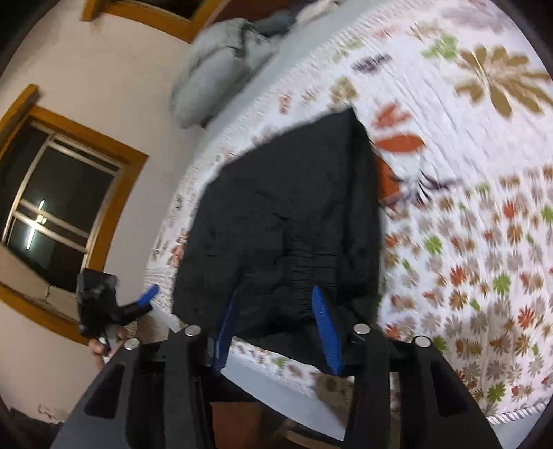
**Could you estimate how far the point at (x=431, y=332) is from the camera?
(A) 7.0 in
(B) 3.4 in**
(B) 3.4 in

**Does the camera see the point at (x=323, y=284) from a shorter distance than the point at (x=380, y=72)?
(A) Yes
(B) No**
(A) Yes

**Of the point at (x=178, y=209) and the point at (x=275, y=294), which lies nearer to the camera?
(A) the point at (x=275, y=294)
(B) the point at (x=178, y=209)**
(A) the point at (x=275, y=294)

**How much distance separates the camera from the point at (x=390, y=326)?
(A) 4.3 in
(B) 12.7 in
(C) 6.2 in
(D) 8.8 in**
(A) 4.3 in

**For this image, determine the depth of the point at (x=381, y=231).
(A) 1.7 in
(B) 9.8 in
(C) 5.5 in
(D) 3.0 in**
(C) 5.5 in

**I'm wondering how far the point at (x=390, y=326) is from the point at (x=431, y=332).
(A) 2.2 in
(B) 1.1 in
(C) 0.6 in
(D) 0.3 in**
(B) 1.1 in

